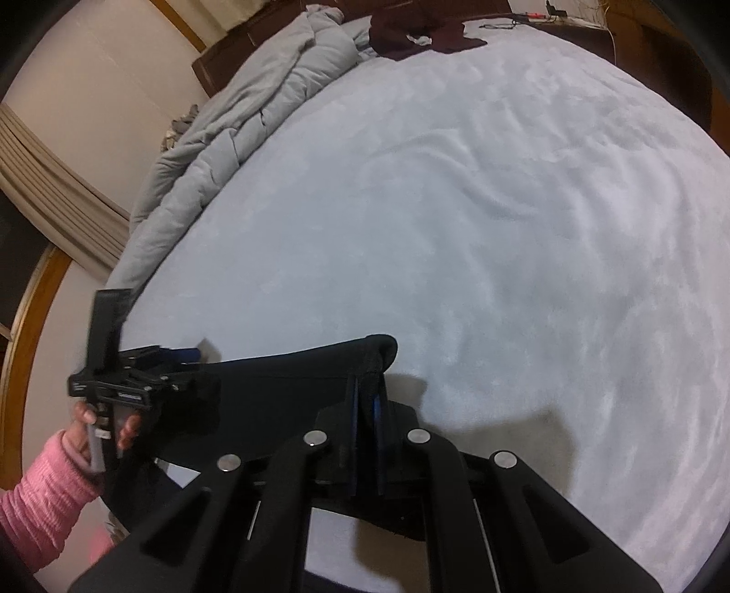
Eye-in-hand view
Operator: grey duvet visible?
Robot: Yep
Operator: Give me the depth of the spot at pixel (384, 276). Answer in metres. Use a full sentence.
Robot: The spot at pixel (384, 276) has a depth from the camera of 0.237 m.
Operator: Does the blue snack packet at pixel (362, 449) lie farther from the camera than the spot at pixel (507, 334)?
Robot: This image doesn't seem to have a blue snack packet in it.
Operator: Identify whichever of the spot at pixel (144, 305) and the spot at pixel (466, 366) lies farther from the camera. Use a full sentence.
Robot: Of the spot at pixel (144, 305) and the spot at pixel (466, 366), the more distant from the viewpoint is the spot at pixel (144, 305).
